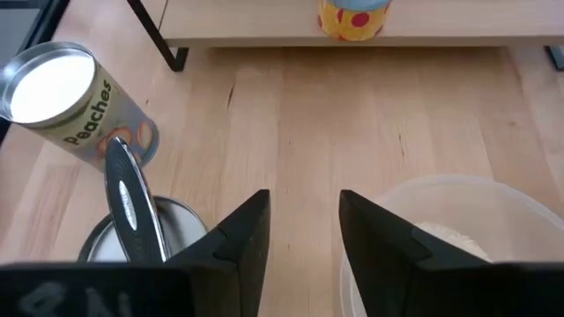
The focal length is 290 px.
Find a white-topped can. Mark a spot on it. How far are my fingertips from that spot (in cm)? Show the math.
Where the fingertips would meet: pixel (310, 207), depth ≈ 10.9 cm
White-topped can: pixel (65, 100), depth ≈ 18.2 cm
Forward = object depth - fingertip depth = 18.2 - 10.9 = 7.3 cm
Right of the fingertips ≈ -15.1 cm
Down from the fingertips ≈ -5.6 cm
Straight-line distance = √(forward² + right² + down²) = √(7.3² + (-15.1)² + (-5.6)²) = 17.7 cm
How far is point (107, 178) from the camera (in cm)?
14.7
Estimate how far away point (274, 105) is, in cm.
28.5
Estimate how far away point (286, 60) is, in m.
0.31
